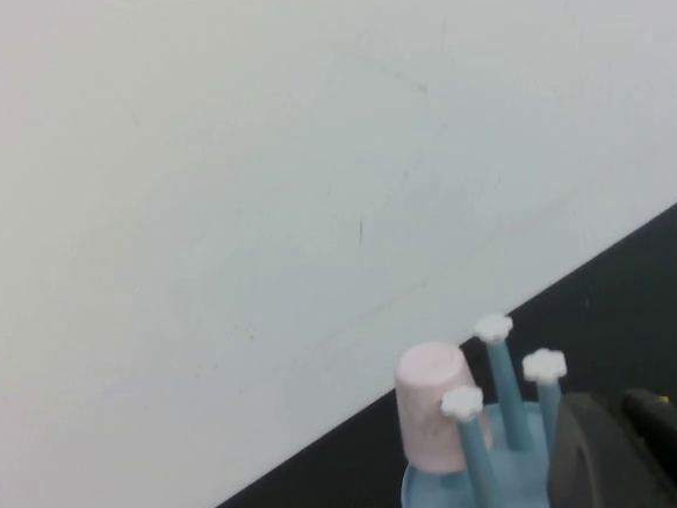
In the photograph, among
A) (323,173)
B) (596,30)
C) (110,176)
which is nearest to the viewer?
(110,176)

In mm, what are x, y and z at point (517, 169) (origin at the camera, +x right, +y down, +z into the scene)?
(200, -95, 793)

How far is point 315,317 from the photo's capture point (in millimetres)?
707

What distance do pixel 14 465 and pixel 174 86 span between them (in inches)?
13.39

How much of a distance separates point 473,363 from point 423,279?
11.0 centimetres

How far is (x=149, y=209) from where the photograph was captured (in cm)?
59.0

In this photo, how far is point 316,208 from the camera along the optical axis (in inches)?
26.48

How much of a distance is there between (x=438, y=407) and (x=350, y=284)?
0.20m

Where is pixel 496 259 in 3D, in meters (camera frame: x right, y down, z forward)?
(0.182, 0.007, 0.815)

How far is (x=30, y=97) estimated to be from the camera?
0.52 metres

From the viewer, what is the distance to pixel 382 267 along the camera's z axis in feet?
2.40

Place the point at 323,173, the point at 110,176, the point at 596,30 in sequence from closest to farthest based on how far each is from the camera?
the point at 110,176 → the point at 323,173 → the point at 596,30

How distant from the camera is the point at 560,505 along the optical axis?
82 millimetres

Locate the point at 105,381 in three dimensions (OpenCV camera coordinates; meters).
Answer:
(-0.202, 0.111, 0.613)

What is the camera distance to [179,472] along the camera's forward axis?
67.5cm

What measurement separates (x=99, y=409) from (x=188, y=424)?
87 mm

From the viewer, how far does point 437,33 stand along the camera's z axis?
2.257 feet

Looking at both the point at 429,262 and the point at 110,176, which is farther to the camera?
the point at 429,262

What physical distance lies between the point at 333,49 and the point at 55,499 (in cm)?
46.5

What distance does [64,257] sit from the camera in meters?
0.57

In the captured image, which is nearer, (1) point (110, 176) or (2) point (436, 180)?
(1) point (110, 176)

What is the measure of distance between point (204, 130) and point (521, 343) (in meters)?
0.42

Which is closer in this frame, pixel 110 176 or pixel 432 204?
pixel 110 176
